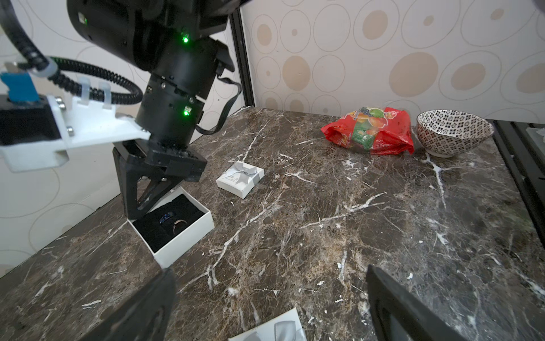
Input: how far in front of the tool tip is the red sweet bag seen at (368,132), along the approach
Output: I'd say 347 millimetres.
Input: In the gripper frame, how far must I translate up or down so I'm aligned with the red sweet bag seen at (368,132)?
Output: Shift 36 millimetres down.
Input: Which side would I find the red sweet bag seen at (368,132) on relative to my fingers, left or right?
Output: Right, that's it.
